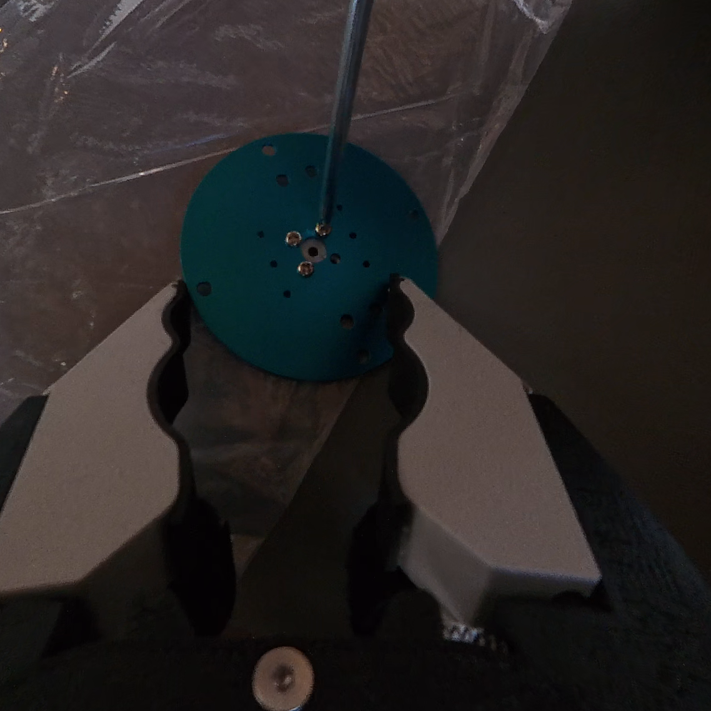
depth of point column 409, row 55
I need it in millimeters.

182

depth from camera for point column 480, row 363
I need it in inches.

4.1

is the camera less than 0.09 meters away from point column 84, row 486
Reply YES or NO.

YES

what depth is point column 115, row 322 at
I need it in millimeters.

143

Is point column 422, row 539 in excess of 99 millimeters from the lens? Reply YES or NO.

NO

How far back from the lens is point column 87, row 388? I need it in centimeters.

8.7

